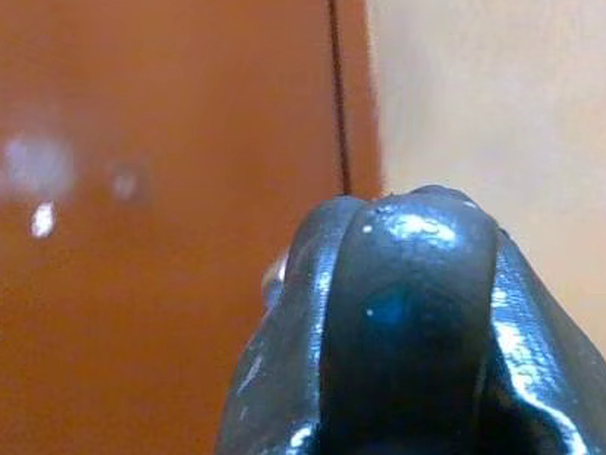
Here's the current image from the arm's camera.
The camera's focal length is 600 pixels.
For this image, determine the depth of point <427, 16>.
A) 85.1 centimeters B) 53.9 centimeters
B)
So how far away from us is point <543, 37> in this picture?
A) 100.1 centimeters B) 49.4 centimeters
B)
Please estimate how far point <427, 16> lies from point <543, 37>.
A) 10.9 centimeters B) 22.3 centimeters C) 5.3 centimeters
A)
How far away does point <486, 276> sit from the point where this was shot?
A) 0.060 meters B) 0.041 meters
A)
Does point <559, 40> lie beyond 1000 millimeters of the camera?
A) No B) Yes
A)
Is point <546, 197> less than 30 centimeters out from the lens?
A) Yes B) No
B)
